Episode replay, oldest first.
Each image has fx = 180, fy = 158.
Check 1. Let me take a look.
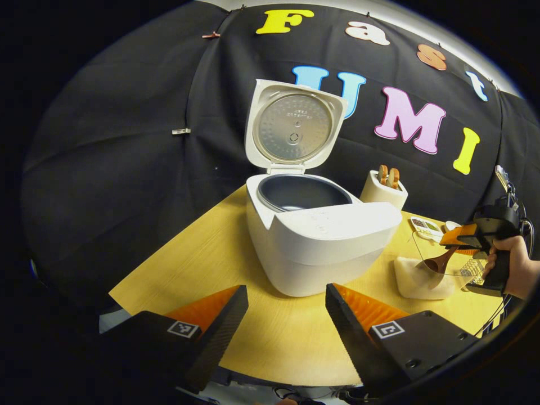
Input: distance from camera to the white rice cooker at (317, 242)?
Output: 7.5 inches.
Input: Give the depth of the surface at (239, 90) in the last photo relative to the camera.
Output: 26.6 inches.
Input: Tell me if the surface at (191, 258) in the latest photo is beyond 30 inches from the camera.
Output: No.
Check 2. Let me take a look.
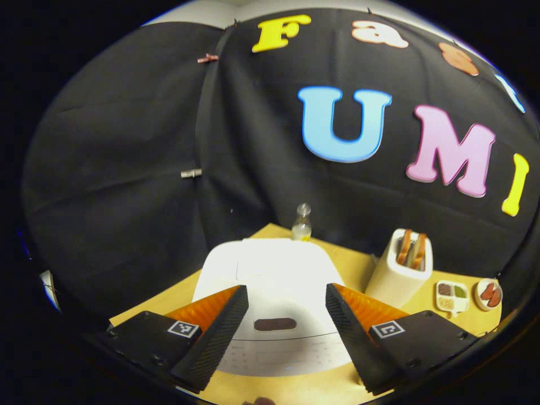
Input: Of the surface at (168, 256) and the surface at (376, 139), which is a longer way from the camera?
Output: The surface at (168, 256).
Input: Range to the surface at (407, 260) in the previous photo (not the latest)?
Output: 12.6 inches.
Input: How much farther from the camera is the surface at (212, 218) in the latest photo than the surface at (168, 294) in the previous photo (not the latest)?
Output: 25.5 inches.
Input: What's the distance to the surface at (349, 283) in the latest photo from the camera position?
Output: 17.5 inches.
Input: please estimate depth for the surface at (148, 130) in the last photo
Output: 22.6 inches.
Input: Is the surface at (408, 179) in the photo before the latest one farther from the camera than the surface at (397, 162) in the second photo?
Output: Yes.
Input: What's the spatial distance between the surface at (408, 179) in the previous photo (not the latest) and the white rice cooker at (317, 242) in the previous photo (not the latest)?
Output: 30.5 inches.
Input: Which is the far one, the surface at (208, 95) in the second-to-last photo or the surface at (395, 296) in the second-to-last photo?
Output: The surface at (208, 95) in the second-to-last photo.
